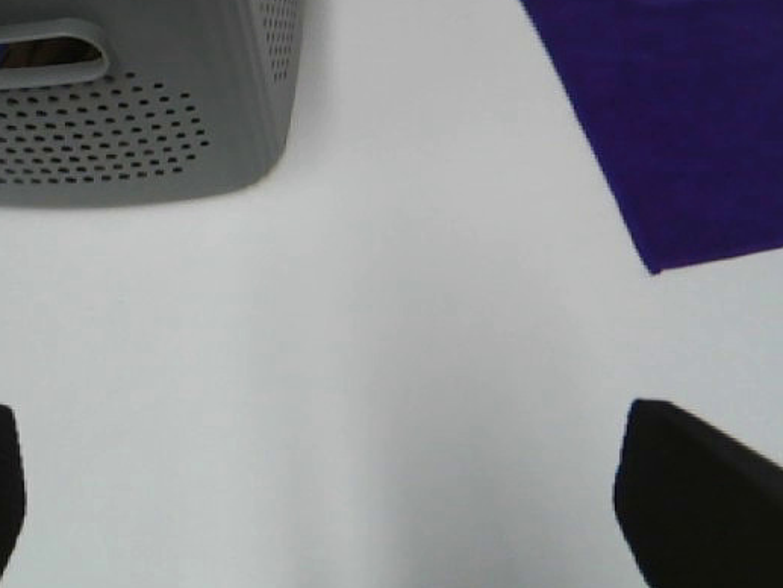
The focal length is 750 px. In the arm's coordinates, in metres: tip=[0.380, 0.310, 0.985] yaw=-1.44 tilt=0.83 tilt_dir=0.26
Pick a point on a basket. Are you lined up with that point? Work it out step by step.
Basket: pixel (188, 12)
Going straight down, the gripper lands at: (378, 567)
Offset right in the picture ≈ -0.070 m
Offset up in the picture ≈ 0.210 m
Picture right, in the arm's axes = (cos(yaw), sin(yaw)) = (cos(-1.44), sin(-1.44)) = (0.130, -0.991)
Picture up, in the arm's axes = (-sin(yaw), cos(yaw)) = (0.991, 0.130)
Move = offset right × picture right + offset up × picture up = -0.070 × (0.130, -0.991) + 0.210 × (0.991, 0.130) = (0.199, 0.097) m
Goal = tip + move = (0.380, 0.310) + (0.199, 0.097) = (0.579, 0.407) m
Distance to move = √(0.199² + 0.097²) = 0.221 m
Lined up (within 0.02 m)? 0.221 ≥ 0.02, so no
